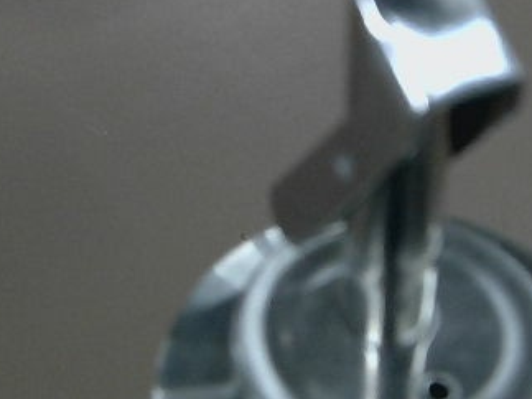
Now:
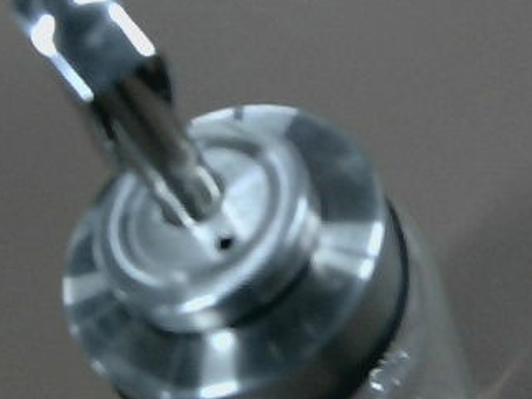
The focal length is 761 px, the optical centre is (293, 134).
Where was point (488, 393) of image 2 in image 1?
out of view
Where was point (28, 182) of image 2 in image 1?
out of view
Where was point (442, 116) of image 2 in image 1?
hidden
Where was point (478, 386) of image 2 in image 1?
out of view
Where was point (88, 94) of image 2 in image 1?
moved
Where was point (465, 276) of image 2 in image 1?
out of view
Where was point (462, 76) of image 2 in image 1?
hidden
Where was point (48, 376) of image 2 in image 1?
out of view
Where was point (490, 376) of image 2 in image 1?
out of view
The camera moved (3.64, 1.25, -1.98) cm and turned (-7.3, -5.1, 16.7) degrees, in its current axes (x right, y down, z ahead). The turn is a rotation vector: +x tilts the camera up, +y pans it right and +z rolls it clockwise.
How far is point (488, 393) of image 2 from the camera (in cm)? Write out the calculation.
In image 1: out of view, so can't triangulate
Depth by eye ≈ 24.9 cm
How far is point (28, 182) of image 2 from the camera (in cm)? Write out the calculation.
In image 1: out of view, so can't triangulate
Depth by eye ≈ 37.1 cm
